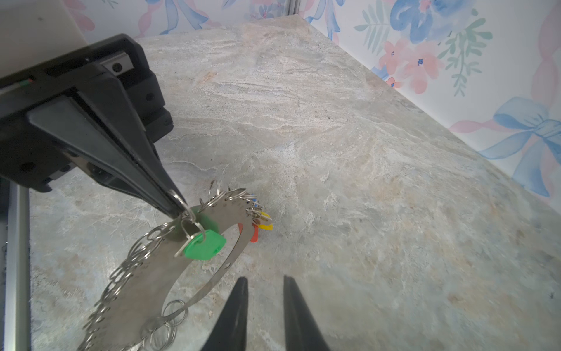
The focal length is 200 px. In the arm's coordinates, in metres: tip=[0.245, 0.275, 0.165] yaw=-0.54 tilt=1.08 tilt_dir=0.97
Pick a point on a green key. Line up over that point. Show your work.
Green key: at (204, 244)
Going straight down, the gripper lands at: (247, 307)
Error right in the picture ≈ -0.036 m
Error up in the picture ≈ 0.029 m
Picture right, in the arm's axes = (cos(yaw), sin(yaw)) = (cos(-0.54), sin(-0.54)) = (0.858, -0.514)
Picture up, in the arm's axes = (-sin(yaw), cos(yaw)) = (0.514, 0.858)
Move = error right × picture right + error up × picture up = -0.036 × (0.858, -0.514) + 0.029 × (0.514, 0.858) = (-0.016, 0.043) m
Target = tip + move = (0.245, 0.275) + (-0.016, 0.043) = (0.229, 0.318) m
Distance to move = √((-0.016)² + 0.043²) = 0.046 m
Lined up to begin with (within 0.02 m)? 0.046 ≥ 0.02, so no
